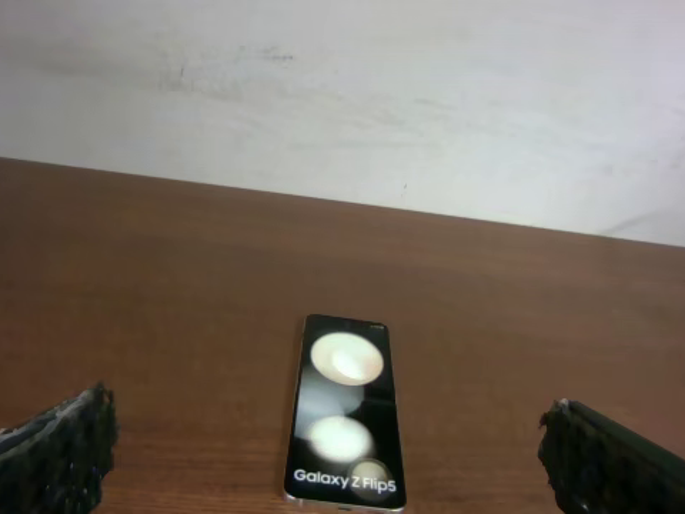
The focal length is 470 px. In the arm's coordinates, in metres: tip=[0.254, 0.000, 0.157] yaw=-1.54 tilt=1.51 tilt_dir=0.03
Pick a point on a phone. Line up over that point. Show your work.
Phone: at (343, 471)
Where the gripper would land: below the image
Offset right in the image: about 0.025 m
Offset up in the image: about 0.110 m
Image right, in the arm's axes = (cos(yaw), sin(yaw)) = (cos(-1.54), sin(-1.54)) = (0.031, -1.000)
Image up, in the arm's axes = (-sin(yaw), cos(yaw)) = (1.000, 0.031)
Move = offset right * image right + offset up * image up = 0.025 * (0.031, -1.000) + 0.110 * (1.000, 0.031) = (0.111, -0.022) m
Goal = tip + move = (0.254, 0.000) + (0.111, -0.022) = (0.365, -0.022) m
Distance to move = sqrt(0.111^2 + (-0.022)^2) = 0.113 m
Lined up before the move (within 0.02 m)? 0.113 >= 0.02, so no
